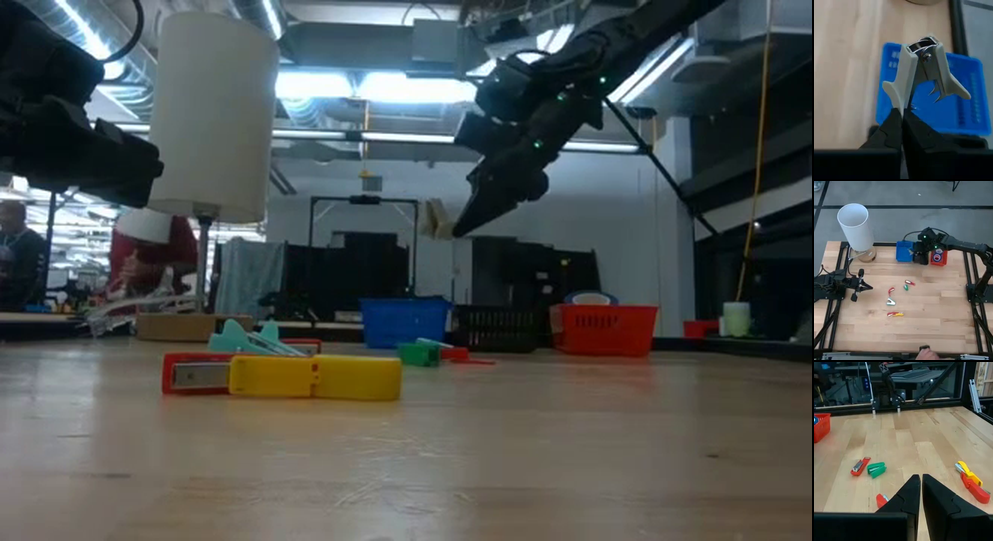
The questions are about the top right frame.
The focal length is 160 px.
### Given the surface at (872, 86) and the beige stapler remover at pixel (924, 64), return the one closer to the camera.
the beige stapler remover at pixel (924, 64)

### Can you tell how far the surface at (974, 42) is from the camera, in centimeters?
148.8 centimeters

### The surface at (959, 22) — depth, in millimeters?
333 millimeters

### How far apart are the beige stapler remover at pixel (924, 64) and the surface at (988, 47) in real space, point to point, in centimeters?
163.1 centimeters

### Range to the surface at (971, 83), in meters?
0.261 meters

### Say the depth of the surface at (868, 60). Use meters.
0.268 meters

